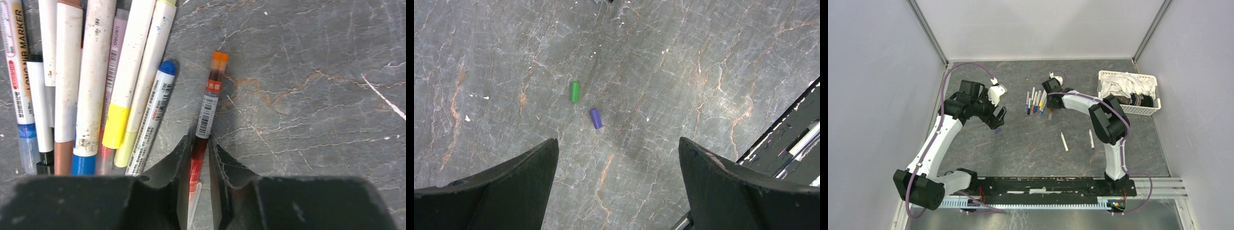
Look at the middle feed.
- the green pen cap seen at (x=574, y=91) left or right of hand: left
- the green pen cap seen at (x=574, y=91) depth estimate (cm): 31.4
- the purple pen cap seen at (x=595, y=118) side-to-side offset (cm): 3.5 left
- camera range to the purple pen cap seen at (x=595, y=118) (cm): 32.0
